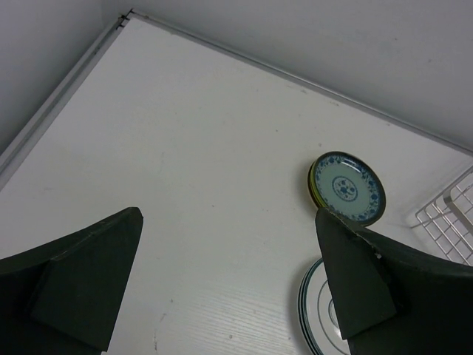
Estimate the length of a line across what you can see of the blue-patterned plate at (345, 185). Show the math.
Physical span ≈ 15.2 cm
Edges: (312, 168), (385, 204)
Apparent span = √((385 − 312)² + (204 − 168)²) = 81 px
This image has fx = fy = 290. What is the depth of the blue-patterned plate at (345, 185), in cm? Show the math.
Distance from the camera = focal length × physical span ÷ apparent span = 290 × 15.2 ÷ 81 = 54.4 cm
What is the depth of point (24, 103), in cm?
46.7
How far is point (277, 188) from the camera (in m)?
0.514
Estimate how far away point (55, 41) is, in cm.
50.4
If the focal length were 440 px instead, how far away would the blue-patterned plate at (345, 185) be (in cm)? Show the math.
Distance from the camera = focal length × physical span ÷ apparent span = 440 × 15.2 ÷ 81 = 82.6 cm
